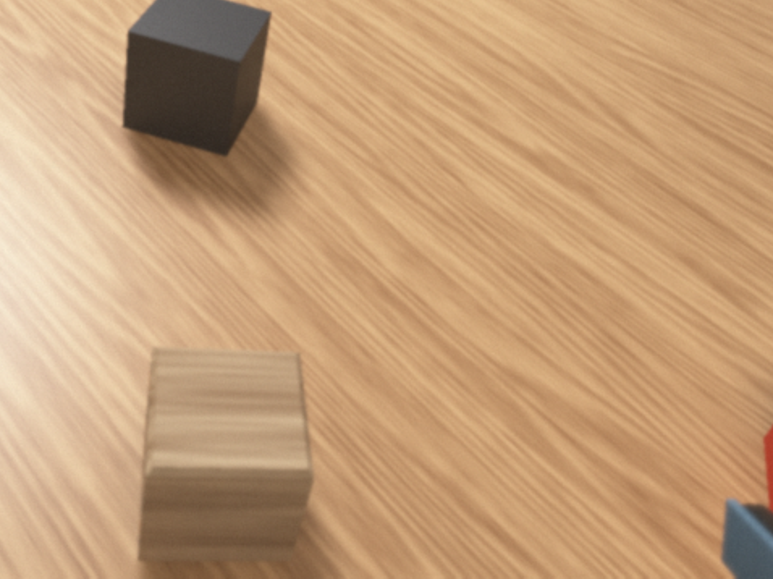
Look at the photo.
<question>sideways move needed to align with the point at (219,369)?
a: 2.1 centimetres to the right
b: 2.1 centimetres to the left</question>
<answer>b</answer>
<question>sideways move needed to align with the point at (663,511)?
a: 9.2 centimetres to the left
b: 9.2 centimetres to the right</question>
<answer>b</answer>
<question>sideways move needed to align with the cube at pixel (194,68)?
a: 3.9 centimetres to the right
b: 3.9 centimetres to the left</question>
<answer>b</answer>
